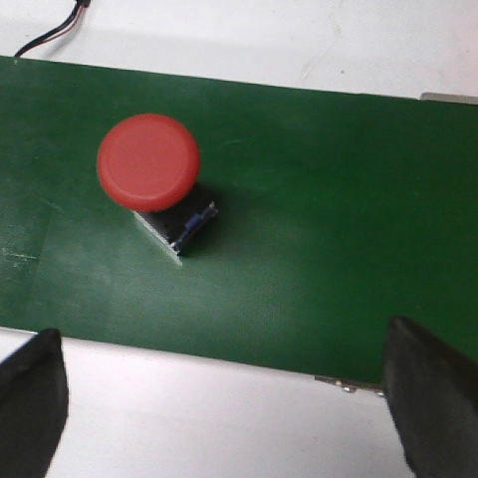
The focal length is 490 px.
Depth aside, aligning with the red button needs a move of 2.9 cm to the left and 3.1 cm up.
